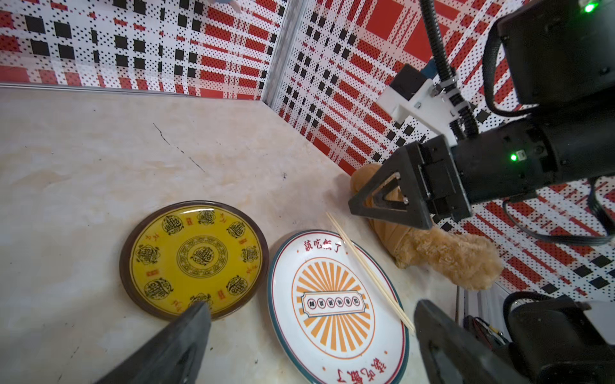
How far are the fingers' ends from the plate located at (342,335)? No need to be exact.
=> 8 inches
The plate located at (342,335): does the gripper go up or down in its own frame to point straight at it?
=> down
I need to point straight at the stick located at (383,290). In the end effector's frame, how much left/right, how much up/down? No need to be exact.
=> 4 inches to the right / 7 inches down
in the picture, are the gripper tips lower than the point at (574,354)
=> no
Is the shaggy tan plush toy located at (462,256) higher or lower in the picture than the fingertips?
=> higher
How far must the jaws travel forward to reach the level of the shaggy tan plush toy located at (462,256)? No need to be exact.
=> 7 inches
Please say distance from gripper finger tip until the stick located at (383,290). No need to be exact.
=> 10 inches
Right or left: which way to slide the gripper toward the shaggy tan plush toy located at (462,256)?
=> right
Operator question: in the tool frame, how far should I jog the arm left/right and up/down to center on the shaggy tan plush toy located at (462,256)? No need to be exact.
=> 9 inches to the right / 6 inches down
